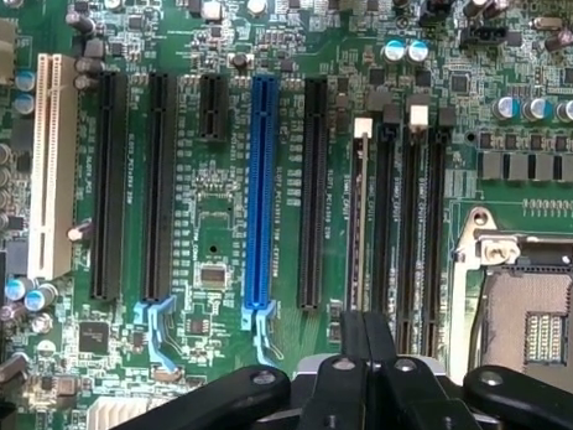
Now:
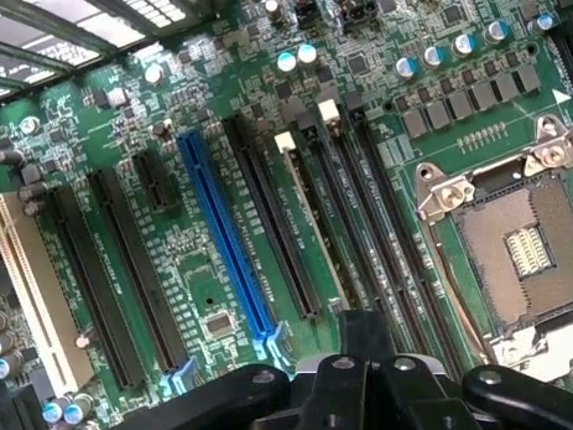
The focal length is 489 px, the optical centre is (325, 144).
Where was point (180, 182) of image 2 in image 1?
[236, 121]
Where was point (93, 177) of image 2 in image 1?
[156, 78]
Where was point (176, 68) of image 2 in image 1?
[281, 9]
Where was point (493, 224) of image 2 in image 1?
[522, 297]
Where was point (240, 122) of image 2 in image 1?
[323, 88]
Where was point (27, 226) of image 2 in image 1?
[70, 97]
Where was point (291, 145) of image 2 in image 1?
[369, 133]
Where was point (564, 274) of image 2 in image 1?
[570, 376]
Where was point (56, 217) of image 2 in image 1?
[103, 101]
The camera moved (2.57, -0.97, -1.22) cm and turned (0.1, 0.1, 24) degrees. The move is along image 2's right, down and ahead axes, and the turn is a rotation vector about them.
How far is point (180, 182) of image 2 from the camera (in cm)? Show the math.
In image 1: (236, 121)
Lens distortion: small
Corrected for the turn = (236, 121) rotated by (-0.1, -0.1, -24) degrees = (234, 160)
Parallax in x = 234 - 180 = 54 px
Pixels from centre = 234 - 325 = -91 px
Depth = (focal length * move right - pixels from centre * move ahead) / parallax = (489 * 2.57 - (-91) * (-1.22)) / 54 = (1256.73 - 111.02) / 54 = 1145.71 / 54 = 21.2 cm
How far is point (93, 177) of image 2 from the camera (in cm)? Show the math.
In image 1: (156, 78)
Lens distortion: small
Corrected for the turn = (156, 78) rotated by (-0.1, -0.1, -24) degrees = (143, 153)
Parallax in x = 143 - 93 = 50 px
Pixels from centre = 143 - 325 = -182 px
Depth = (focal length * move right - pixels from centre * move ahead) / parallax = (489 * 2.57 - (-182) * (-1.22)) / 50 = (1256.73 - 222.04) / 50 = 1034.69 / 50 = 20.7 cm
